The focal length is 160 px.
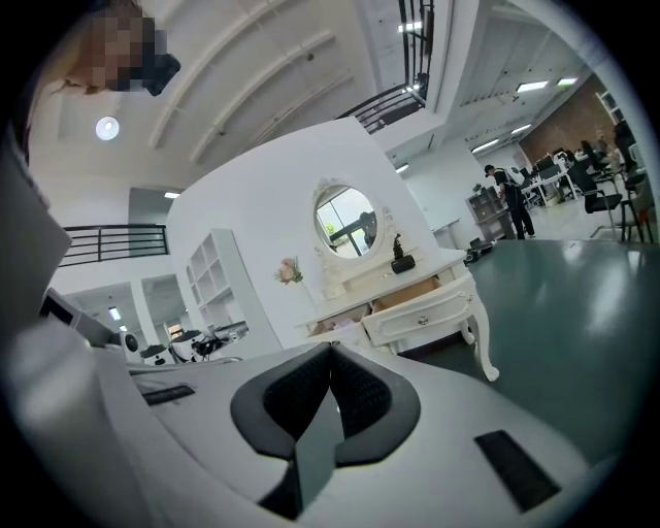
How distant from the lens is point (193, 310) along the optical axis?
202.9cm

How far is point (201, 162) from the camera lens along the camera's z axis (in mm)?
3686

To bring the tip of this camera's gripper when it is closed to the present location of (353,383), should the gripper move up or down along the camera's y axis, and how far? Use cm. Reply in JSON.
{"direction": "down", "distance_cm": 1.8}

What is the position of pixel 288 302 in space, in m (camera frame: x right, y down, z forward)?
(-0.390, 0.367, 1.402)

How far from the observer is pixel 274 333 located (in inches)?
60.05

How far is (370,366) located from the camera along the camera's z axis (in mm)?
73

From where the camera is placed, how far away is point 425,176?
10.104ft

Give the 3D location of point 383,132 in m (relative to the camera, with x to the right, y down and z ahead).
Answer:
(0.954, -2.356, 2.233)

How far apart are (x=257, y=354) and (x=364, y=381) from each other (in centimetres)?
156.9

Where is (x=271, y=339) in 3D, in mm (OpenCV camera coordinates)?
(-596, 782, 1446)

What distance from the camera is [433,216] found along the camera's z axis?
10.206ft

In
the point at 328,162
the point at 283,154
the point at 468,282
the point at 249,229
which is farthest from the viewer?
the point at 249,229

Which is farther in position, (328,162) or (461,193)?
(461,193)

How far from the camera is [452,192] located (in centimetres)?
289.0

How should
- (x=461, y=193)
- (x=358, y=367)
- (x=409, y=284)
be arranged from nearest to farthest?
(x=358, y=367) → (x=409, y=284) → (x=461, y=193)

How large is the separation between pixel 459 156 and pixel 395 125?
205.0cm

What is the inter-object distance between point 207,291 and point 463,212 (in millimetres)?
4924

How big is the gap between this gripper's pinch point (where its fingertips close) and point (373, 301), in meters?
0.677

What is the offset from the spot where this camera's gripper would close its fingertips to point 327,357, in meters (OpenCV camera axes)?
(0.005, 0.013, -0.007)

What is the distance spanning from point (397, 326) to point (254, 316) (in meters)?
1.380

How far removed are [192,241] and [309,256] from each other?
7.094ft

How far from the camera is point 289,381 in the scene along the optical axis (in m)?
0.066

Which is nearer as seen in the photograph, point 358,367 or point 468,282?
point 358,367

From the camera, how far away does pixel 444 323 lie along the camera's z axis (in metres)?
0.400

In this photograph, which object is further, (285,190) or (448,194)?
(448,194)

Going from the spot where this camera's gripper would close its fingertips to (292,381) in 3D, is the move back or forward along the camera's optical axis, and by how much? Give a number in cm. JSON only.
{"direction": "back", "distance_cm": 3.9}

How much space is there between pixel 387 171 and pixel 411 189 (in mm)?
2955
